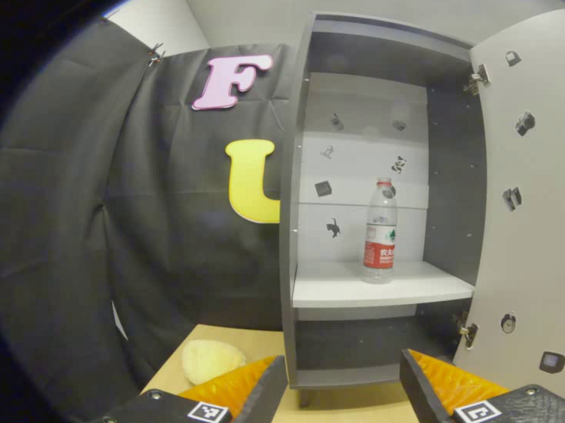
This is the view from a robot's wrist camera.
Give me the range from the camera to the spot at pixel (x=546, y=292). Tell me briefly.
The camera is 166 mm from the spot at pixel (x=546, y=292).
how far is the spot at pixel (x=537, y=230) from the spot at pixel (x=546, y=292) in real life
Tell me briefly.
approx 106 mm
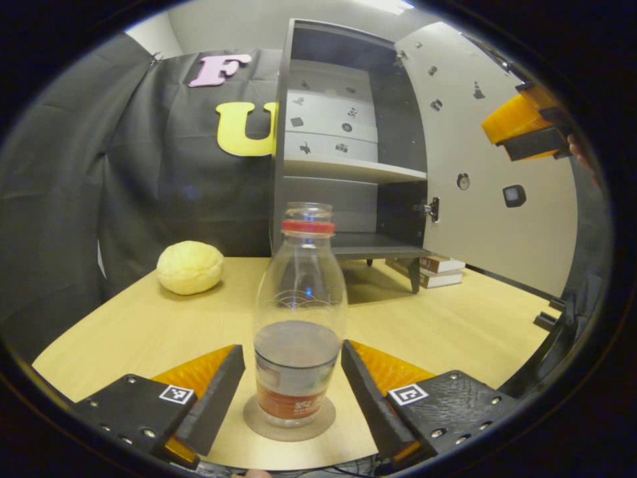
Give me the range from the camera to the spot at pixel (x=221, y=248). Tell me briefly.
The camera is 768 mm from the spot at pixel (x=221, y=248).
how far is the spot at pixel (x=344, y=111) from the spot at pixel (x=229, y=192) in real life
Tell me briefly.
approx 575 mm
